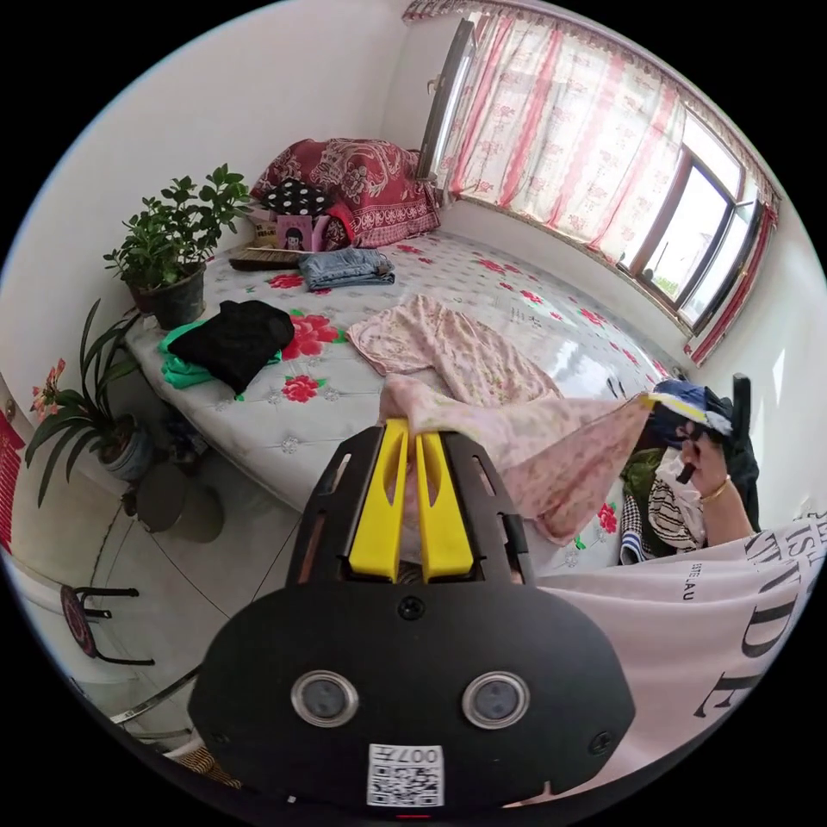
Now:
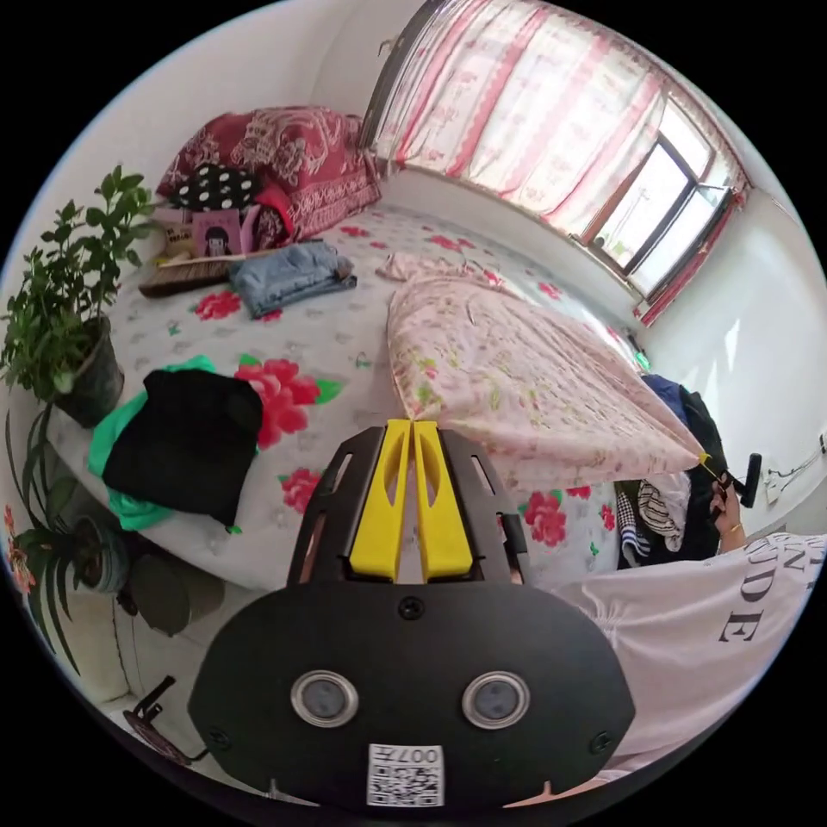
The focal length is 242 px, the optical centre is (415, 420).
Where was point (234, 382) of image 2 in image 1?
[278, 312]
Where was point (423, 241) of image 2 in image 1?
[469, 262]
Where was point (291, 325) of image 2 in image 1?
[334, 298]
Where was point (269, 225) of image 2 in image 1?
[335, 232]
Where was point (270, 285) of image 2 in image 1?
[326, 271]
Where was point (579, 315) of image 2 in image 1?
[621, 343]
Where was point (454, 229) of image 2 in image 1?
[504, 257]
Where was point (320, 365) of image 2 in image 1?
[345, 323]
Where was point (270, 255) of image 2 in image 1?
[332, 253]
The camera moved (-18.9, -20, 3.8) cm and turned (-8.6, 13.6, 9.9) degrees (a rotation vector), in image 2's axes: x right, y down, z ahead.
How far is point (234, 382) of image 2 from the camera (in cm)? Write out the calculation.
Same point in image 1: (278, 312)
Lens distortion: too large to triangulate
Depth ≈ 33.7 cm
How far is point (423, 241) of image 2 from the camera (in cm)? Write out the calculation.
Same point in image 1: (469, 262)
Lens distortion: too large to triangulate
Depth ≈ 111.0 cm
